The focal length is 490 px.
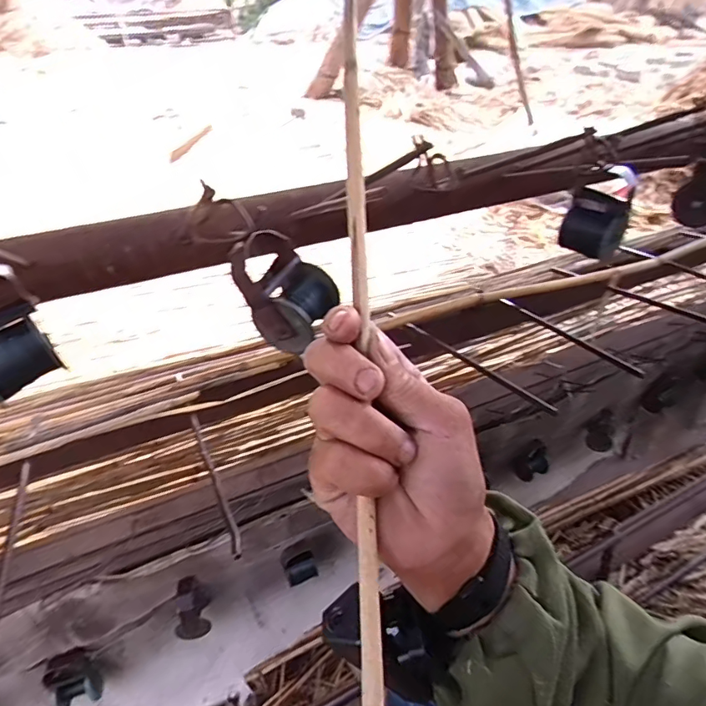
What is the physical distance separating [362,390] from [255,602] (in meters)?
0.65

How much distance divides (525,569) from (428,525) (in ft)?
0.27

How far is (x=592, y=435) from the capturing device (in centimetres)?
95.2

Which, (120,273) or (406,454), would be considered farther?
(120,273)

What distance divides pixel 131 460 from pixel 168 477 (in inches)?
2.77

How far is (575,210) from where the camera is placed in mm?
431

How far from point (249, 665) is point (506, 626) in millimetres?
618

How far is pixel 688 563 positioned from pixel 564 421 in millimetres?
824

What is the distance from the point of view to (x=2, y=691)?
0.60 metres

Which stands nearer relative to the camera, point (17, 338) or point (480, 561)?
point (480, 561)

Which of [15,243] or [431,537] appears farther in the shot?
[15,243]

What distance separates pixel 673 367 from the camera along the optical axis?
985 millimetres

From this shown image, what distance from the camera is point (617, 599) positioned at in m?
0.32

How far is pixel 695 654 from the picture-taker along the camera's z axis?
0.28 m

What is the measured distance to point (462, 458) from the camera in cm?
21.1

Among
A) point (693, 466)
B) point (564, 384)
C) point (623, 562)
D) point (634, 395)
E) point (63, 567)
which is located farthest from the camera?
point (693, 466)

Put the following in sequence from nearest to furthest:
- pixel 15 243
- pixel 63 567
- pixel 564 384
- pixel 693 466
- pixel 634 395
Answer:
pixel 15 243, pixel 63 567, pixel 564 384, pixel 634 395, pixel 693 466

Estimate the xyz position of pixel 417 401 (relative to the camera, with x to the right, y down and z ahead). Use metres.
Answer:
(0.029, 0.022, 0.217)

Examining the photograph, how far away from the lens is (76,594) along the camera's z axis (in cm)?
55.3

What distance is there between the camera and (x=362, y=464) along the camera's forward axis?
19.9cm

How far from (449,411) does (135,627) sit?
0.64 meters

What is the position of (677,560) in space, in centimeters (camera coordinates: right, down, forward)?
(87.9, 56.2, 132.2)

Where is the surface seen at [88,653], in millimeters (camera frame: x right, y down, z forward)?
(-336, 381, 620)
